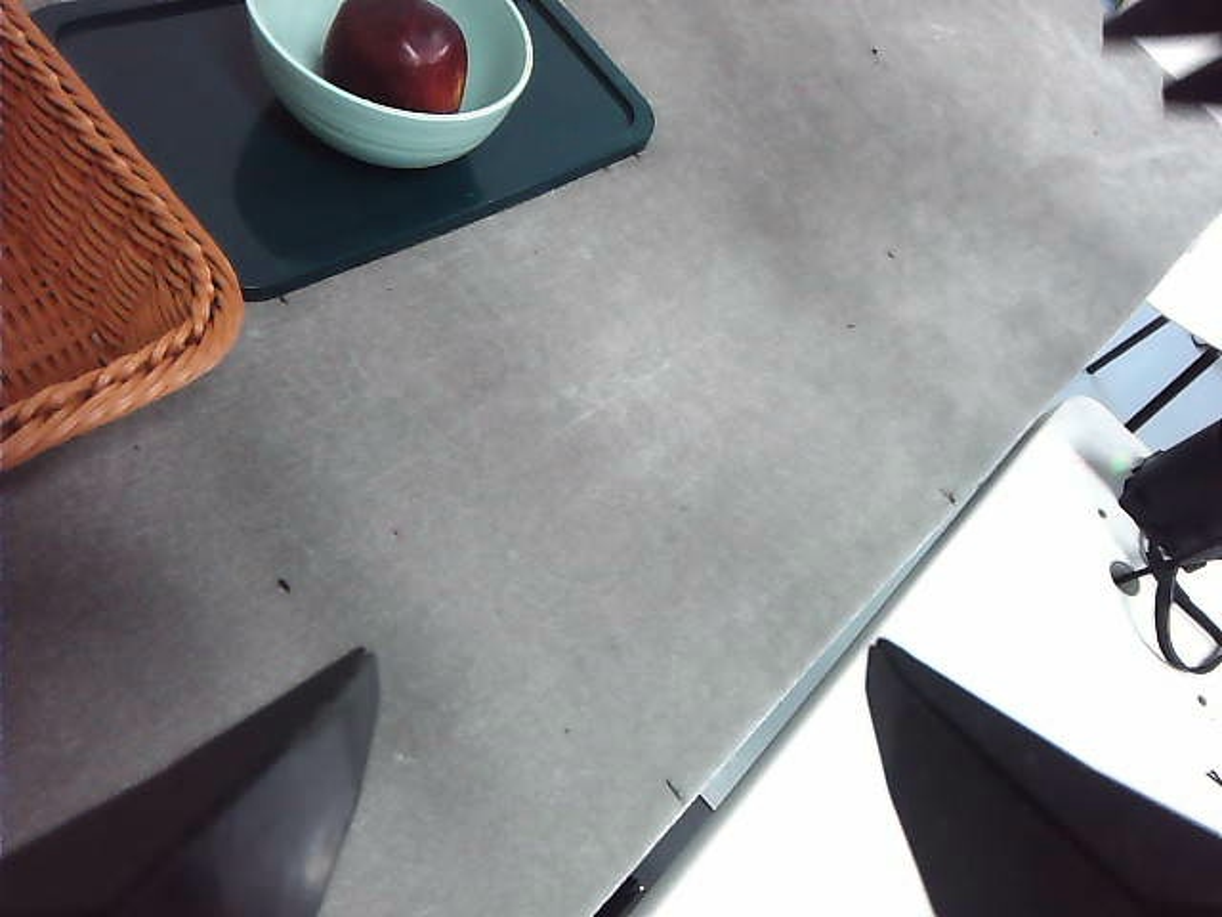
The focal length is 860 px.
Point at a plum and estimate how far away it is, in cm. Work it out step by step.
Location: (398, 52)
Opposite edges: (327, 40), (468, 64)
Size in pixels = sqrt((468 - 327)**2 + (64 - 40)**2) = 143 px
Physical size ~ 5.9 cm
Distance = focal length * physical size / size in pixels = 860 * 5.9 / 143 = 35.5 cm
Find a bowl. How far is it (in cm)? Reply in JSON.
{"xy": [394, 121], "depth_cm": 34.4}
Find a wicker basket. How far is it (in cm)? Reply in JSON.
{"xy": [84, 287], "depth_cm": 30.6}
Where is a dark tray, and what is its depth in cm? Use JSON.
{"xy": [287, 191], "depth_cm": 37.5}
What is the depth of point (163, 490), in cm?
30.3
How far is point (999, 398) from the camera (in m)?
0.497
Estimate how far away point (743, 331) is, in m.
0.445
